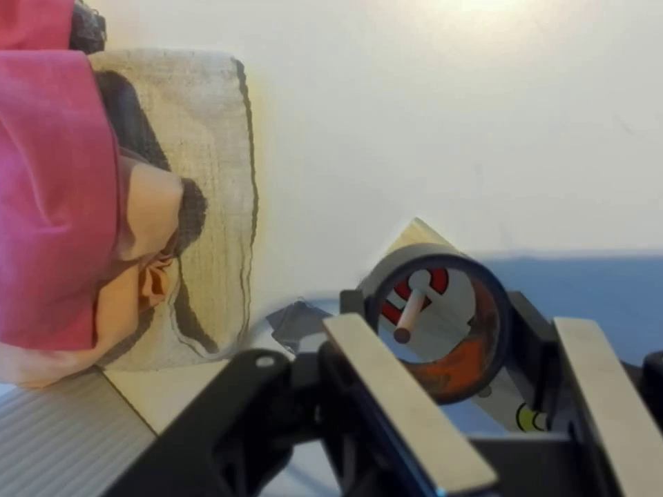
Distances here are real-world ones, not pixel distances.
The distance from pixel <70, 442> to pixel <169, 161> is 17.0 centimetres.
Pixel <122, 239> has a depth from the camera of 24.8 centimetres.
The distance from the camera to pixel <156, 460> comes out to 8.2 centimetres.
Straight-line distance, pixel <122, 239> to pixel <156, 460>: 18.6 centimetres.
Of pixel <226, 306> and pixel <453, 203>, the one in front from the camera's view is pixel <453, 203>.
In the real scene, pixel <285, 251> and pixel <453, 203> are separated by 9.3 centimetres, point to point.
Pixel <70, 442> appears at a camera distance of 29.2 centimetres.
